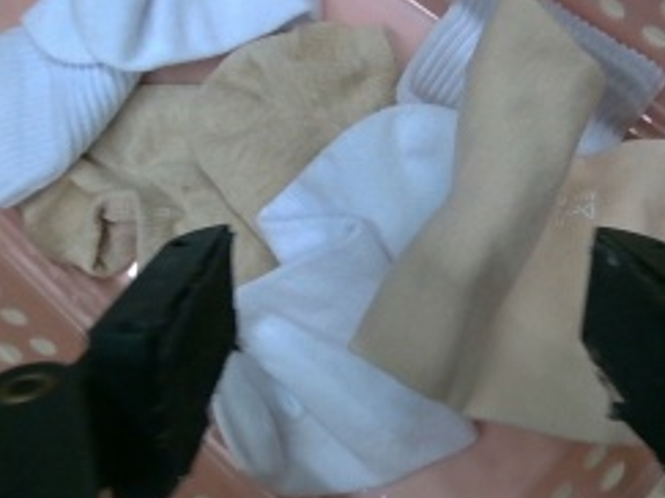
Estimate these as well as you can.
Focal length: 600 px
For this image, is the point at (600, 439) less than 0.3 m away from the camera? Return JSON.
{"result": true}

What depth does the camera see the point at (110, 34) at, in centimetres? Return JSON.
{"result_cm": 19.7}

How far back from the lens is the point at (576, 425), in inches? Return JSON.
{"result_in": 5.3}

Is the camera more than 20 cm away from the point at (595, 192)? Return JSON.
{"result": false}

